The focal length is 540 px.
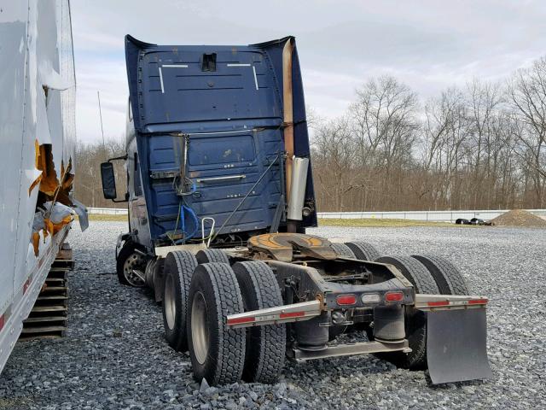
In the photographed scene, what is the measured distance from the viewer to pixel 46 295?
6.29m

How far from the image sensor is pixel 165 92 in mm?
7203

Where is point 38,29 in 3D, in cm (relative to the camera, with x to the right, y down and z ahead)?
(-148, -111, 340)

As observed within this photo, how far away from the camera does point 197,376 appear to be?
14.7ft

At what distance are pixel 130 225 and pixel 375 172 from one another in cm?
4387

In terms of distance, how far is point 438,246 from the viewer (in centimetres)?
1756

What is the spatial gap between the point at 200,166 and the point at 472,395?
14.2ft

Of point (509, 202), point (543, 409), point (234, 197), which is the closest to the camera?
point (543, 409)

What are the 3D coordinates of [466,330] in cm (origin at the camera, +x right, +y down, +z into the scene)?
(161, 105, 447)

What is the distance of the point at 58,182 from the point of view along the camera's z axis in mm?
4031

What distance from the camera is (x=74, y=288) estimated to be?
9.48 metres

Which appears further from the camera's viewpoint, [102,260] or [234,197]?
[102,260]

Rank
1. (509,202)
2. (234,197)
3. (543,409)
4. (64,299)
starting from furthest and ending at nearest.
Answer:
(509,202)
(234,197)
(64,299)
(543,409)

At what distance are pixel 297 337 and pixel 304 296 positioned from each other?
335 mm

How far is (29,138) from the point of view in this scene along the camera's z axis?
2.76m

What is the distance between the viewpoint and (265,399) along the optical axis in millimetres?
4043

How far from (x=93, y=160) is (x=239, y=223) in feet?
137

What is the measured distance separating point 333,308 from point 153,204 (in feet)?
12.2

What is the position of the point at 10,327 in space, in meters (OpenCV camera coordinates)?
(-1.31, 0.61, 2.68)

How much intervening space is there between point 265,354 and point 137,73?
447 cm

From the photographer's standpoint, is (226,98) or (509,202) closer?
(226,98)

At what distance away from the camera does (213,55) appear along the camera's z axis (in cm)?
745

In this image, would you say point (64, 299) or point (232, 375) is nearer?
point (232, 375)
